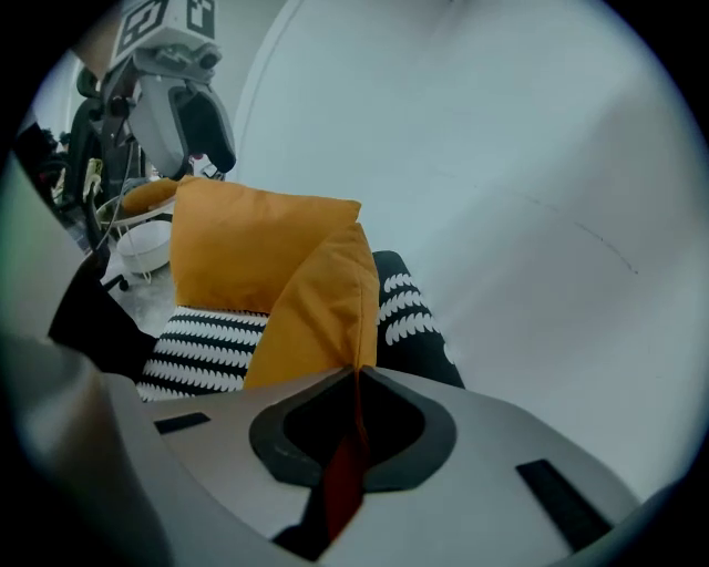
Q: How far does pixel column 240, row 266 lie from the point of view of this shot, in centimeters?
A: Approximately 36.7 cm.
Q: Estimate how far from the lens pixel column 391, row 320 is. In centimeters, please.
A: Approximately 36.2 cm.
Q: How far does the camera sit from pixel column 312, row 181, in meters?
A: The camera is 0.992 m from pixel column 312, row 181.
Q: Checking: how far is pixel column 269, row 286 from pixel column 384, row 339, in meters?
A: Close to 0.318 m.
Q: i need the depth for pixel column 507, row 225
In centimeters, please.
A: Roughly 22.0 cm from the viewpoint.
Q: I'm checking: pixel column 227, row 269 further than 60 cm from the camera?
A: no
